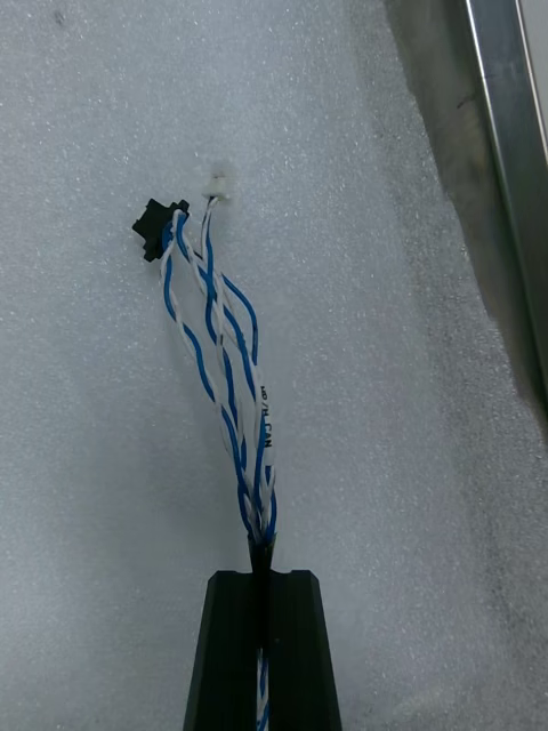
[request] Kindly provide the distance between pixel column 428, row 541 and pixel column 445, row 675. In millimetres, please.
[reply] 44mm
[request] How far apart, point to point, are pixel column 49, row 31 and pixel column 65, row 199 in millimetres?
[reply] 36mm
[request] Relative to the camera, is pixel column 65, row 199 nearer than pixel column 428, row 541? Yes or no?
[reply] Yes
[request] Give the depth of pixel column 49, row 31 relative to the camera. In millimetres, please.
[reply] 100mm
[request] Is pixel column 83, row 201 more remote from the camera than pixel column 445, row 675? Yes or no?
[reply] No
[request] Which one is less deep in the scene, pixel column 387, row 169 or pixel column 500, row 569?
[reply] Pixel column 387, row 169
[request] Please compute the straight-line distance between pixel column 83, row 201 and pixel column 500, row 569. In millimetres, please.
[reply] 153mm
